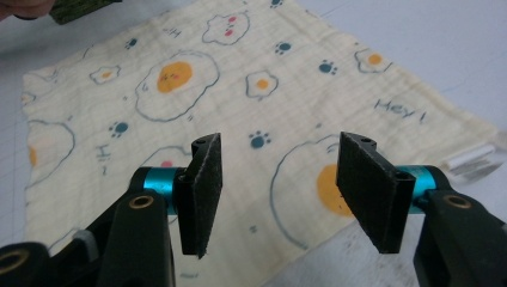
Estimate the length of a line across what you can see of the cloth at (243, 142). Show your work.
Real size ~ 33.5 cm
Opposite edges: (28, 142), (482, 142)
Apparent size = 482 - 28 = 454 px
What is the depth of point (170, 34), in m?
0.280
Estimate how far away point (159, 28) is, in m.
0.291
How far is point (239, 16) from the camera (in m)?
0.277
